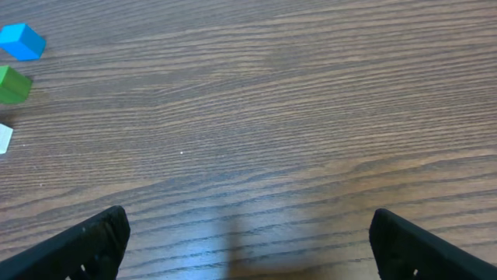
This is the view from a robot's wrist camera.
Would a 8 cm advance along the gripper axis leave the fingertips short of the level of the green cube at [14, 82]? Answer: yes
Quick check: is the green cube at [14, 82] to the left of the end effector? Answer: yes
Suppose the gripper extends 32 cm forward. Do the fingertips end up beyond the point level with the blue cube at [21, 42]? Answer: yes
